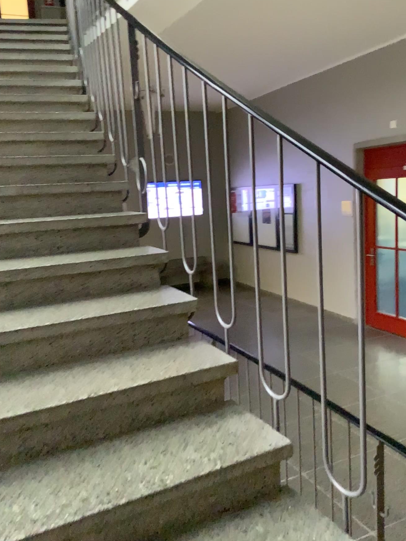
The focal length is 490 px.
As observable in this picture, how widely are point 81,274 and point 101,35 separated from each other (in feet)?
5.65

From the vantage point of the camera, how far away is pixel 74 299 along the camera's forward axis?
200 centimetres

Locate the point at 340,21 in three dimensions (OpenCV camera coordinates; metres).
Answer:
(1.29, -2.34, 4.53)

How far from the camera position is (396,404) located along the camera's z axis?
13.7 feet

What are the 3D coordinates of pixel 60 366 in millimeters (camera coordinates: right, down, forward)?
(-487, 328, 1691)

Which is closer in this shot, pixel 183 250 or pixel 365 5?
pixel 183 250

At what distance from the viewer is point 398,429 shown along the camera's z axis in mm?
3838

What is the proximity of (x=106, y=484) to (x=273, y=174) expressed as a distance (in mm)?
935

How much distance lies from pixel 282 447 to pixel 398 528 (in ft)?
5.82

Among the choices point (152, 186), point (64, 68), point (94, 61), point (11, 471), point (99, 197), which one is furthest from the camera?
point (64, 68)

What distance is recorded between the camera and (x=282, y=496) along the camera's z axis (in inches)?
58.6

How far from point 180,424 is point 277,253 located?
2.06 ft

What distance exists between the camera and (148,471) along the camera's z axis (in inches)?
51.7

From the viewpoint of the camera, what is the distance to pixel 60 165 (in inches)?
109

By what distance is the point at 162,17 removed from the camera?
4322 mm

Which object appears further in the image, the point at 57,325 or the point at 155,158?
the point at 155,158

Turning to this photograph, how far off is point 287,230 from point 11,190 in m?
1.60

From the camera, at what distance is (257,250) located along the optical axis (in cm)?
144

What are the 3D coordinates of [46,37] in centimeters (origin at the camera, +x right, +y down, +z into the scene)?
(-155, -230, 480)

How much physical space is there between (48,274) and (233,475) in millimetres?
1074

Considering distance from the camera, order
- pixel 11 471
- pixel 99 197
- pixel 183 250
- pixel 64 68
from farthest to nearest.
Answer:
1. pixel 64 68
2. pixel 99 197
3. pixel 183 250
4. pixel 11 471

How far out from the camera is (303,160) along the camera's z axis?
1297 millimetres

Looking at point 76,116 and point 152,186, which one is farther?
point 76,116
